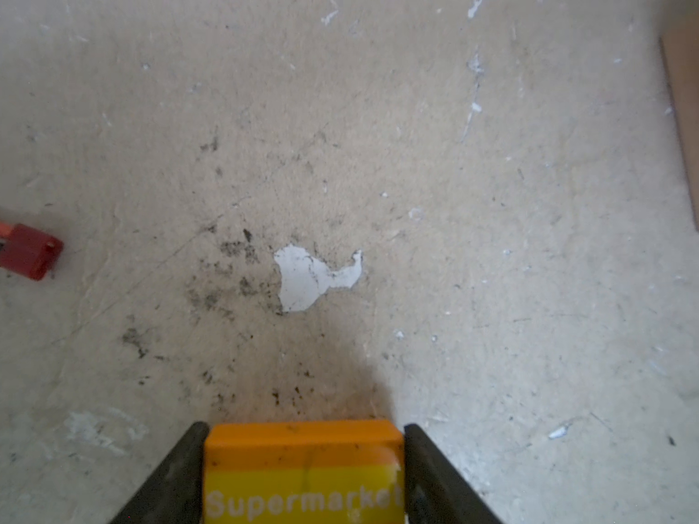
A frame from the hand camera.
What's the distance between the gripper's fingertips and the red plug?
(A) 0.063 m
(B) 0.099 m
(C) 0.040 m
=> B
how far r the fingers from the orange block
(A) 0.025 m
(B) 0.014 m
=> B
